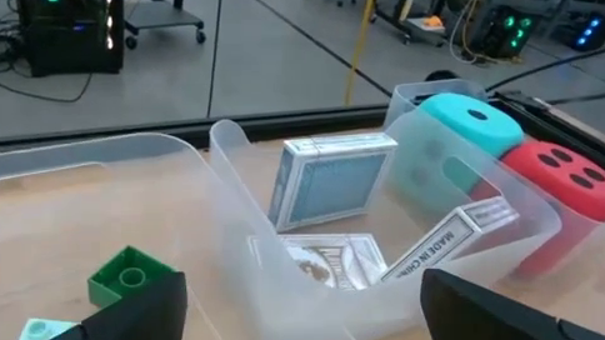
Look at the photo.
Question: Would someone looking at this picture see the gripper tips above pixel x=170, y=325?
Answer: Yes.

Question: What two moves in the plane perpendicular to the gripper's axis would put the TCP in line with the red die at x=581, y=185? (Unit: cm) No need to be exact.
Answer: In the end effector's frame, pointing the fingers straight at the red die at x=581, y=185 calls for a shift of 21 cm to the right and 2 cm down.

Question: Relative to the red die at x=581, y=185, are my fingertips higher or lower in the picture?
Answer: The fingertips are lower in the picture.

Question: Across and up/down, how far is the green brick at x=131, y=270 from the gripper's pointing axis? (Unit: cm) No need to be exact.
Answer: Move 8 cm to the left and 5 cm down.

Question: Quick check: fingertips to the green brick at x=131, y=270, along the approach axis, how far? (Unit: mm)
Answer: Around 98 mm to go.

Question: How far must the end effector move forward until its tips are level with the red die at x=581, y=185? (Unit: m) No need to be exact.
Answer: It's 0.17 m.

